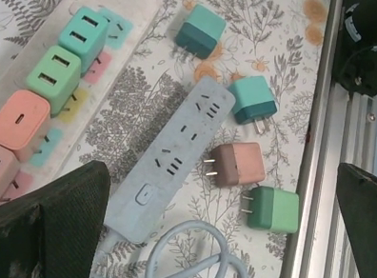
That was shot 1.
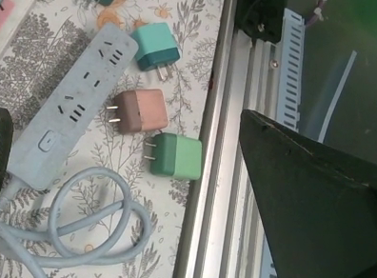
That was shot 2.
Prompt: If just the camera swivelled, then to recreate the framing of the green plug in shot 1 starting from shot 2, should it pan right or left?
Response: left

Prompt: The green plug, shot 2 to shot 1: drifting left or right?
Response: right

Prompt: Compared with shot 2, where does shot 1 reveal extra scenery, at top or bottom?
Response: top

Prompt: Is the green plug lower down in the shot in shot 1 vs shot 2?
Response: yes

